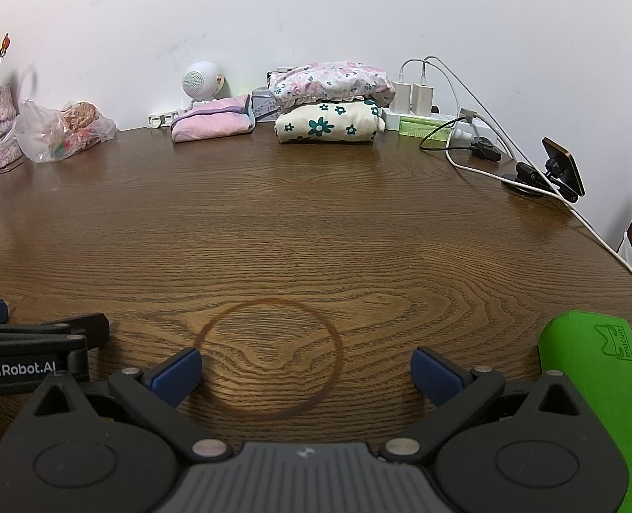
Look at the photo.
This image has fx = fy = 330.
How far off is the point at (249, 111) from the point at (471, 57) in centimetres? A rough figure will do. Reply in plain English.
My estimate is 46 cm.
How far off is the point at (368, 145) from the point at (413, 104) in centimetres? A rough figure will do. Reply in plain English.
My estimate is 16 cm.
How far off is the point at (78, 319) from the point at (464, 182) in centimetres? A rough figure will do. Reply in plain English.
My estimate is 39 cm.
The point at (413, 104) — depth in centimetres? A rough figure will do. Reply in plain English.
Close to 52 cm.
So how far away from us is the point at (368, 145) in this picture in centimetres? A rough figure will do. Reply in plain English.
45 cm from the camera.
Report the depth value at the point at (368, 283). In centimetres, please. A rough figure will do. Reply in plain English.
Close to 21 cm.
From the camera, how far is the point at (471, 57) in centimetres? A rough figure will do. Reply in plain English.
That's 53 cm.
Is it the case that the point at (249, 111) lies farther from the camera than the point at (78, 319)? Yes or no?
yes
